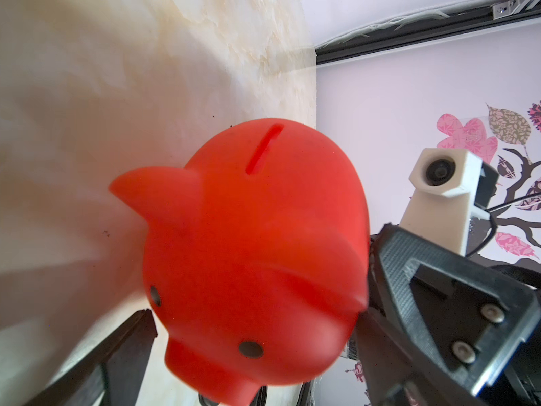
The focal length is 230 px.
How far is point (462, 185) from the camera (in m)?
0.148
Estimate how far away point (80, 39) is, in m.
0.087
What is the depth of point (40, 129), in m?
0.076
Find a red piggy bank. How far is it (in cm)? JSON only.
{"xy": [255, 265], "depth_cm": 6.6}
